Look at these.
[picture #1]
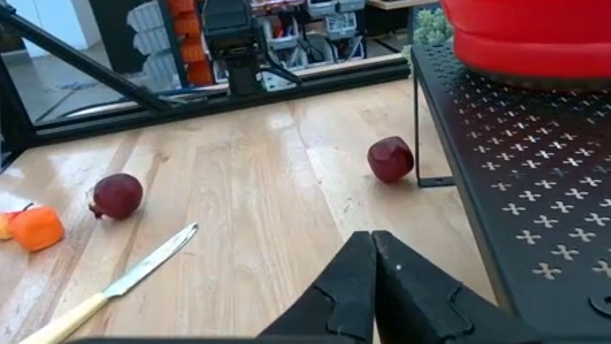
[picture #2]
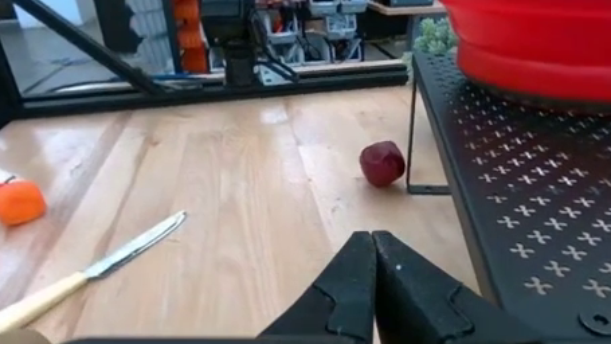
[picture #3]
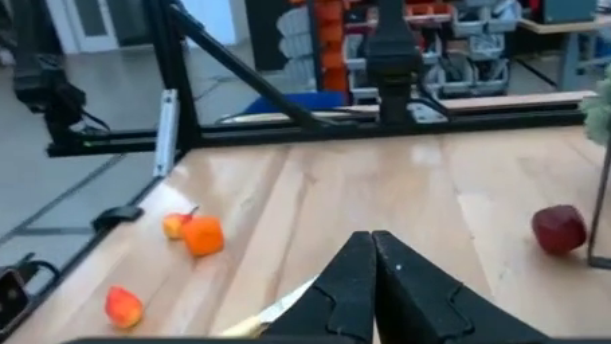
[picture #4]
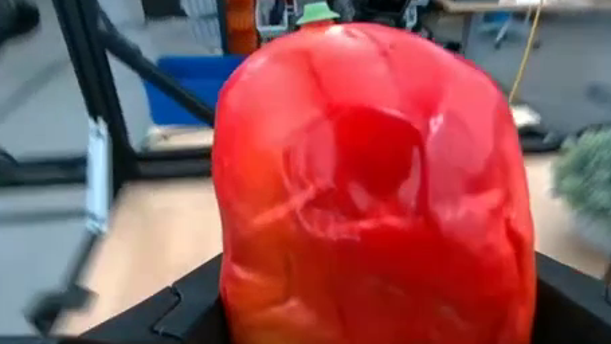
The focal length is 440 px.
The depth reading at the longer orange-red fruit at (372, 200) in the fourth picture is 7.0 centimetres.
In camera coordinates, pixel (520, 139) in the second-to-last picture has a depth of 65.1 centimetres.
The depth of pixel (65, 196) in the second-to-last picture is 264.6 centimetres.
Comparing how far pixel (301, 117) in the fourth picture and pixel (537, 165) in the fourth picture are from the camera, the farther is pixel (537, 165) in the fourth picture.
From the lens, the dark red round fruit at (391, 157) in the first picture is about 42.2 centimetres away.
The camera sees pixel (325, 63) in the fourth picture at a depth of 7.7 centimetres.
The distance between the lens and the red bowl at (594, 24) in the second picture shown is 19.1 centimetres.
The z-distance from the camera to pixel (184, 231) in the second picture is 39.7 centimetres.
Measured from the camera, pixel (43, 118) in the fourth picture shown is 258.6 centimetres away.
